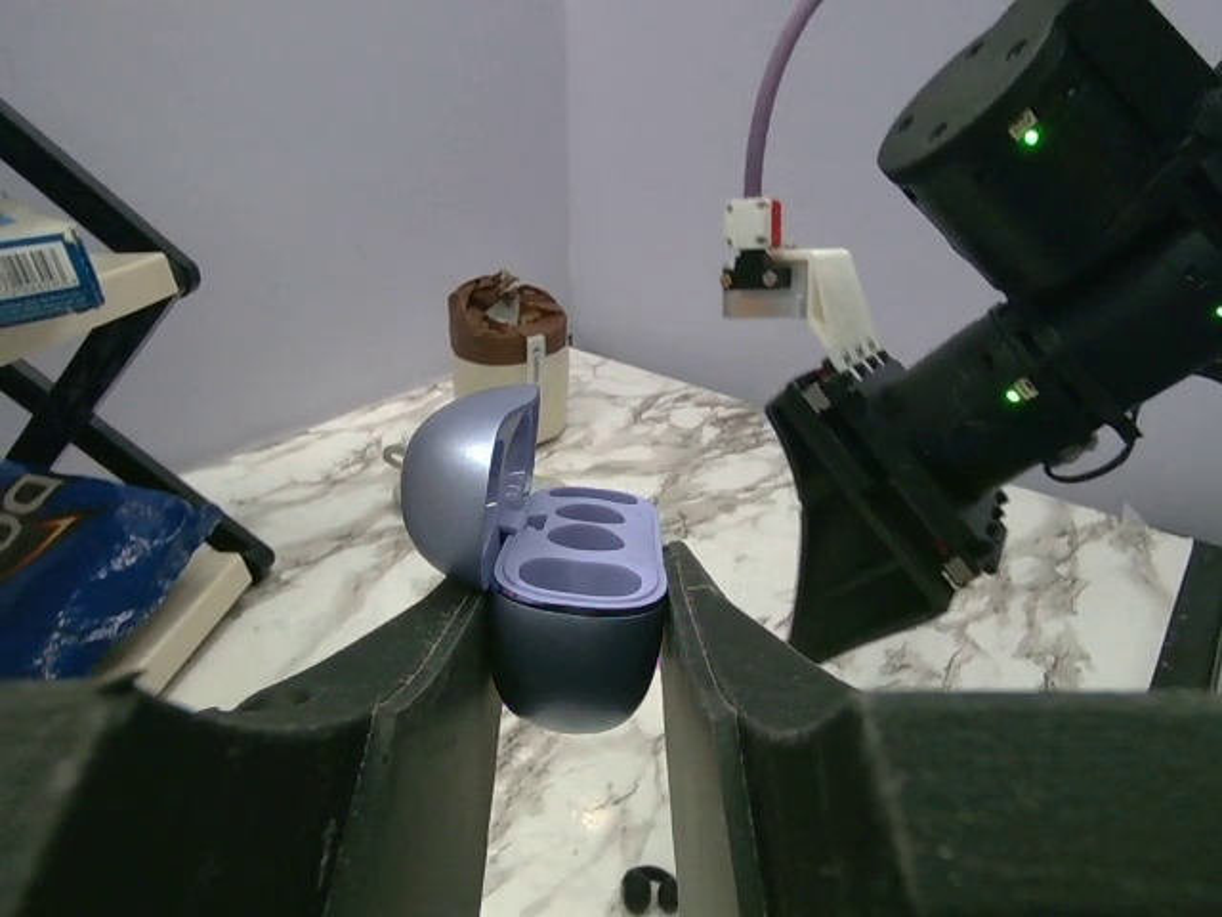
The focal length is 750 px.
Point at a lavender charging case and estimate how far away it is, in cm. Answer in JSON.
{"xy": [566, 558], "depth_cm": 11.8}
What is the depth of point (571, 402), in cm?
80.7
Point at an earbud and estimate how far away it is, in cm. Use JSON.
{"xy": [638, 879], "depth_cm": 32.9}
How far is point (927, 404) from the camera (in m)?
0.265
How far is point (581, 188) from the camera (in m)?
0.912
